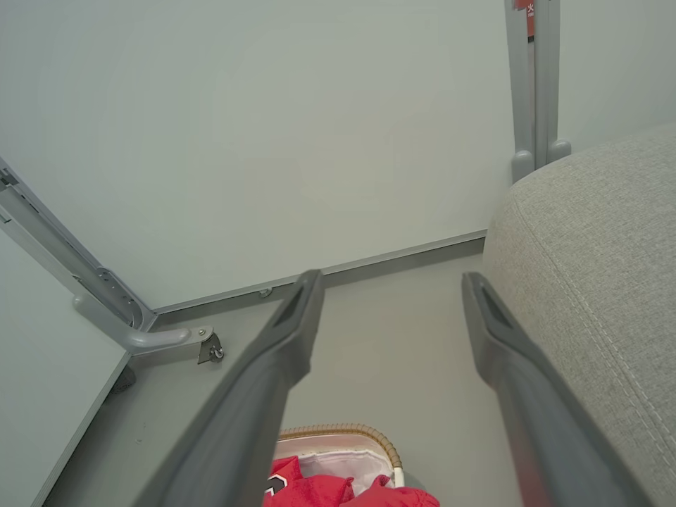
[request] Need to know if the surface at (209,203) is further from the camera than the surface at (426,24).
[reply] Yep.
[request] For the log: distance between the surface at (209,203) and the surface at (31,60)?
[reply] About 0.351 m.
[request] At what distance from the camera does the surface at (31,60) appear?
[reply] About 0.588 m.
[request] Taking depth into account, what's the distance between the surface at (522,136) and the surface at (536,324)?
[reply] About 0.441 m.
[request] Give an estimate of the distance between the surface at (462,121) and the surface at (426,24).
[reply] About 0.162 m.
[request] Looking at this photo, what's the depth of the surface at (462,121)?
[reply] About 0.578 m.
